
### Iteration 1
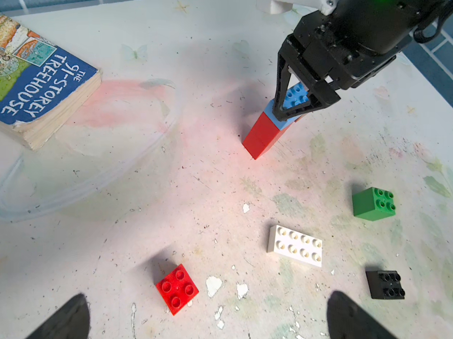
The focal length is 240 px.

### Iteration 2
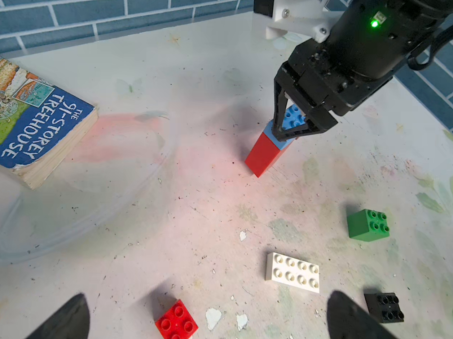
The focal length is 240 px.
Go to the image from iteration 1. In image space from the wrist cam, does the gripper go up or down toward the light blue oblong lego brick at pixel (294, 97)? up
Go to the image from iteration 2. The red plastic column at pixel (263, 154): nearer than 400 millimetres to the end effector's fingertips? yes
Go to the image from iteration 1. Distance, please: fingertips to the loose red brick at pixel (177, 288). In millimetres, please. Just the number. 161
